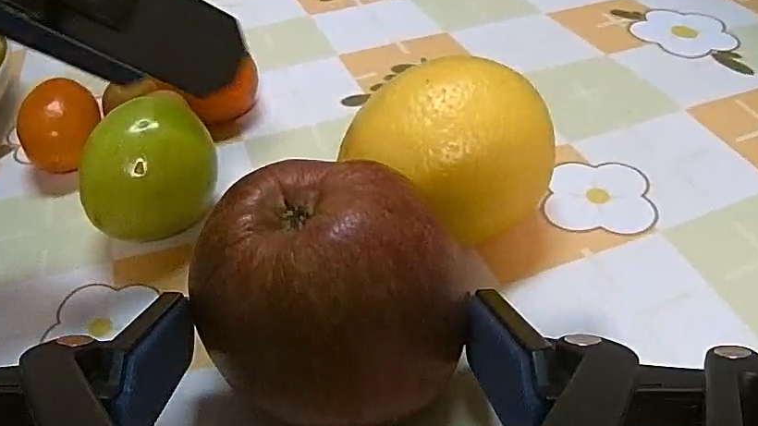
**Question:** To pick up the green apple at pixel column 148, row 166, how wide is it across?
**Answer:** 0.048 m

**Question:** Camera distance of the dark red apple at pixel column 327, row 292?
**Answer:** 0.120 m

